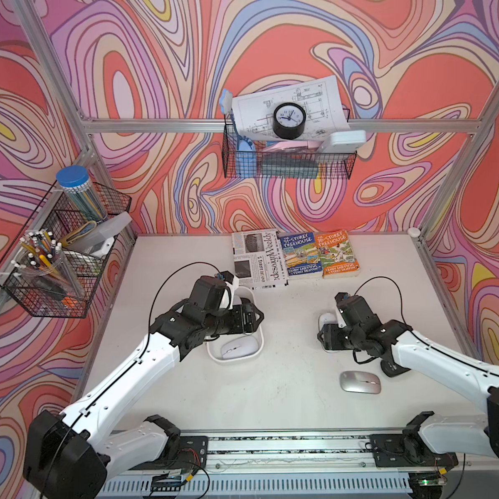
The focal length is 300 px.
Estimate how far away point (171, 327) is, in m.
0.548
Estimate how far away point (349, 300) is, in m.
0.699
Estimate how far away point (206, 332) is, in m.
0.593
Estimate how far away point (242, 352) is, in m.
0.893
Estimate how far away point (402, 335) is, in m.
0.600
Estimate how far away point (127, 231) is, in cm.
121.3
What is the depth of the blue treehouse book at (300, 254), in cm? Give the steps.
Endpoints: (283, 257), (318, 250)
True size ~ 13.4 cm
Size in pixels = sqrt((318 - 283)**2 + (257 - 250)**2) = 36 px
Depth = focal length * true size / size in pixels = 300 * 13.4 / 36 = 111.7 cm
